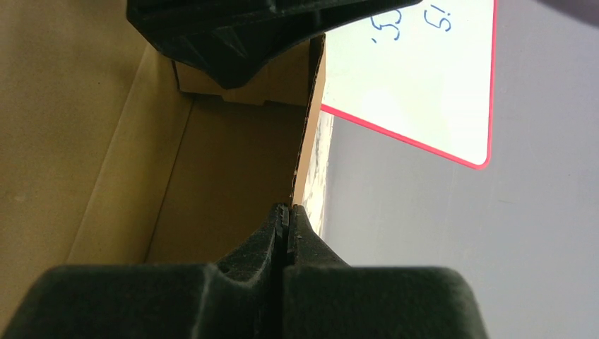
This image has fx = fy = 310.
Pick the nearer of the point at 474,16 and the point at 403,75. point at 403,75
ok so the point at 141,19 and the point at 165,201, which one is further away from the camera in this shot point at 165,201
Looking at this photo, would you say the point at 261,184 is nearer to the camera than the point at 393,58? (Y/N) Y
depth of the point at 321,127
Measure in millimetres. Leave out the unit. 531
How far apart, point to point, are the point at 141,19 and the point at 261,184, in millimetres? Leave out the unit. 111
